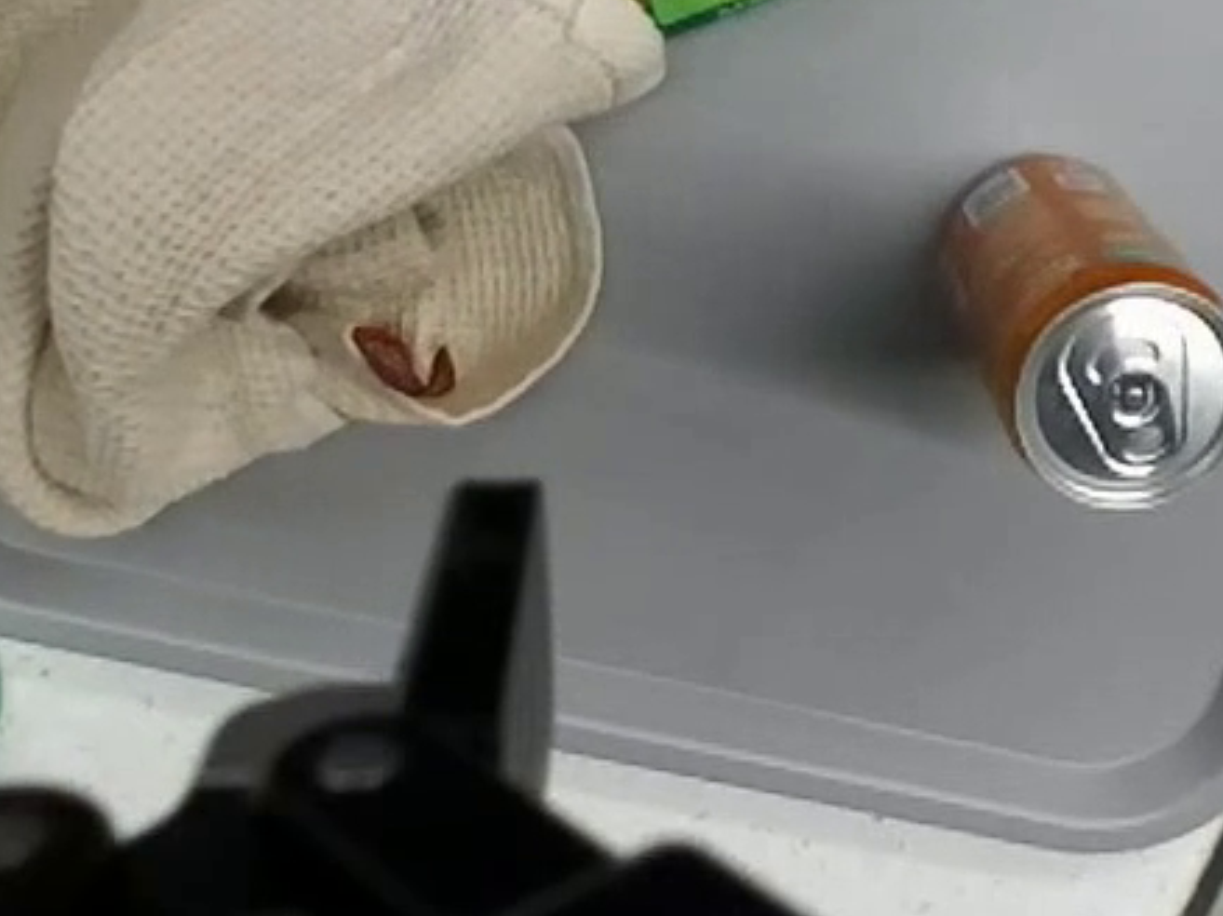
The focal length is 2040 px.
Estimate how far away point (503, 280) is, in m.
0.54
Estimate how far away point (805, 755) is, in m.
0.59
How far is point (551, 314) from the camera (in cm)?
53.4
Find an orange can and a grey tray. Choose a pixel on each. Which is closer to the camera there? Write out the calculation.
Orange can: pixel (1059, 277), depth ≈ 45.8 cm
Grey tray: pixel (975, 710), depth ≈ 59.7 cm
Depths: 45.8 < 59.7
Closer: orange can
